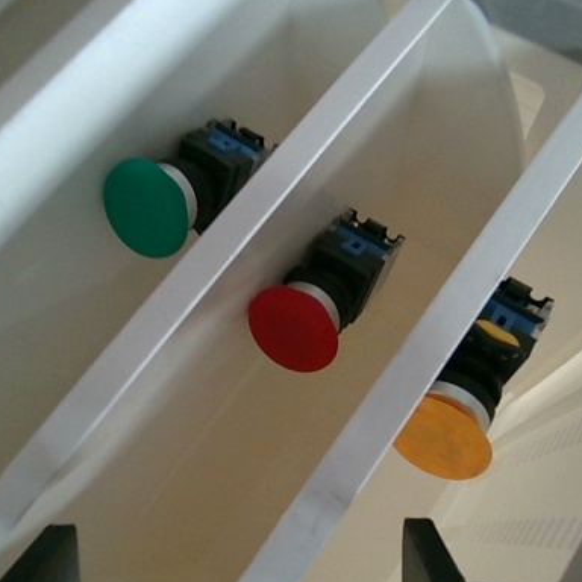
Determine whether the red button @ (x=294, y=328) is narrower than 0.086 m. Write 1 for yes and 0 for no.
1
how far away is the green button @ (x=150, y=206) from the camera in this shot
0.214 m
Give the 3D distance separating the uppermost drawer @ (x=564, y=461) and the orange-yellow button @ (x=446, y=431).
0.047 m
